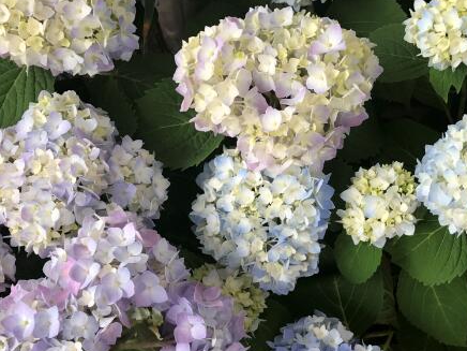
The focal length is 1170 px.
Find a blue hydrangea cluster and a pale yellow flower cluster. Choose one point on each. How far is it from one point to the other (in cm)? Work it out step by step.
Blue hydrangea cluster: at (262, 220), depth ≈ 106.0 cm
Pale yellow flower cluster: at (379, 204), depth ≈ 105.1 cm
Difference across the image ≈ 10.6 cm
Depth difference = 106.0 − 105.1 = 0.9 cm
Distance = √(difference across the image² + depth difference²) = √(10.6² + 0.9²) = 10.6 cm
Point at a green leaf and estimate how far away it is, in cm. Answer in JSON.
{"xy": [339, 300], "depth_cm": 119.9}
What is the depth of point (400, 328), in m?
1.27
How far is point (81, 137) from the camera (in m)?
1.04
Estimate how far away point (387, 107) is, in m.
1.32
